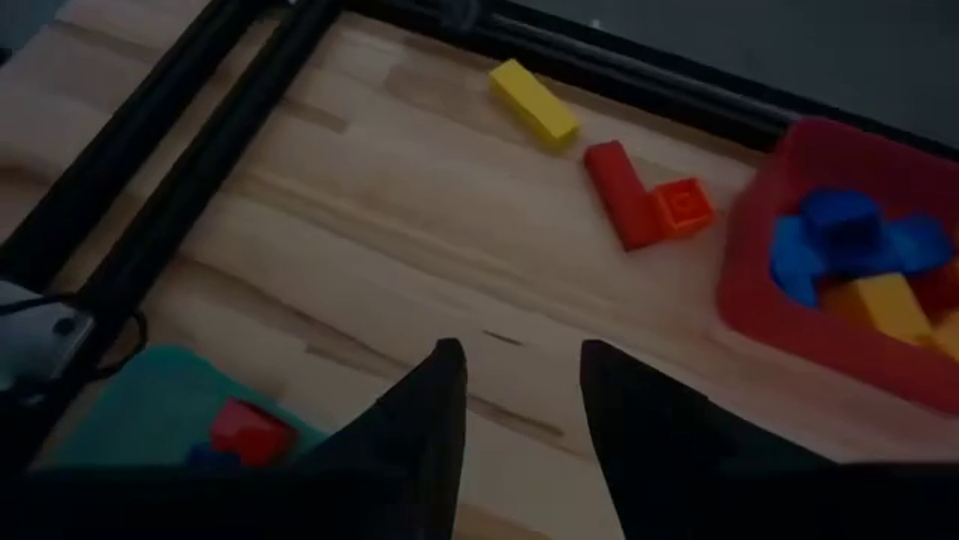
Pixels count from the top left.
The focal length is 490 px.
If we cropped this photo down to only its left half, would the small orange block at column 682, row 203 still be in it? No
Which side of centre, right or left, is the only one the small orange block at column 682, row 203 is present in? Right
